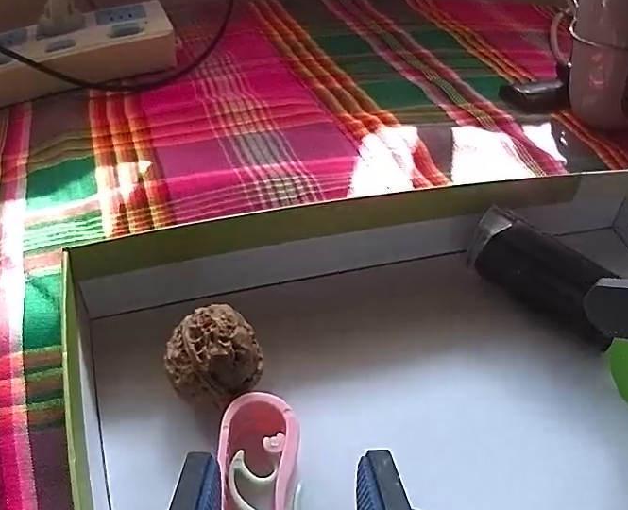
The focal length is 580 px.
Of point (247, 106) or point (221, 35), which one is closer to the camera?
point (247, 106)

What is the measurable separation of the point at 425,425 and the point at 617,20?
253 millimetres

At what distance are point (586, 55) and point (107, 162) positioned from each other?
10.71 inches

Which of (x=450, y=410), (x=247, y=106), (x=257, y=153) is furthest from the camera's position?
(x=247, y=106)

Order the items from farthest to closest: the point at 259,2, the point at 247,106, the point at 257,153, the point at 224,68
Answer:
the point at 259,2
the point at 224,68
the point at 247,106
the point at 257,153

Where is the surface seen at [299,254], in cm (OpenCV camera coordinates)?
(-0.5, 0.0, 20.6)

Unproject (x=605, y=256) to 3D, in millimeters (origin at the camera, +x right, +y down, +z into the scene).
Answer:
(132, -2, 240)

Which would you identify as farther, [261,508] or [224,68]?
[224,68]

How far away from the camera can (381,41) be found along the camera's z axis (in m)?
0.402

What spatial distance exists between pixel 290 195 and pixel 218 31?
20.5cm

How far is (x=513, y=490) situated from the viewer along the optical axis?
0.522ft

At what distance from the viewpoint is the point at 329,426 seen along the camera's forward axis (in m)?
0.172

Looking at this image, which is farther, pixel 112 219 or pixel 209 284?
pixel 112 219

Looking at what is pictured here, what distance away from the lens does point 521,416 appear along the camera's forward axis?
0.587ft

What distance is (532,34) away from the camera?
17.92 inches

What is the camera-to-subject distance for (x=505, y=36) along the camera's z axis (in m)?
0.442

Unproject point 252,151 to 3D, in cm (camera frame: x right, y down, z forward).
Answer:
(-2.9, -5.1, 28.0)

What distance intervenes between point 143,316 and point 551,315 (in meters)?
0.149

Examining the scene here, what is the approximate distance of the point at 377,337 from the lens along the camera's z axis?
0.651 feet

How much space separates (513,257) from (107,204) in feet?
0.550

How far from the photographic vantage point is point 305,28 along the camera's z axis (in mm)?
409

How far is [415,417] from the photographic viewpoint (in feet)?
0.579
